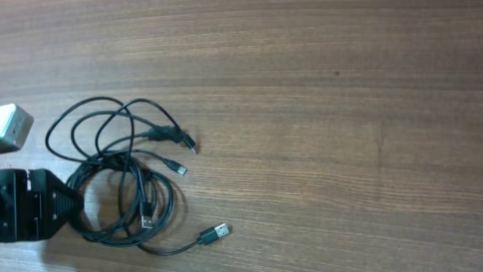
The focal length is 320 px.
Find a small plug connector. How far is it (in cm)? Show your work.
Position in the image: (216, 232)
Edge pixels: (198, 242), (227, 227)
Size in pixels = sqrt((227 - 198)^2 + (242 - 227)^2) = 33 px
Real size ≈ 3.5 cm
Depth = focal length * real size / size in pixels = 320 * 3.5 / 33 = 33.9 cm
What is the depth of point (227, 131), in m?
0.391
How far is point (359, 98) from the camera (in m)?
0.370
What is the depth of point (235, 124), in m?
0.392
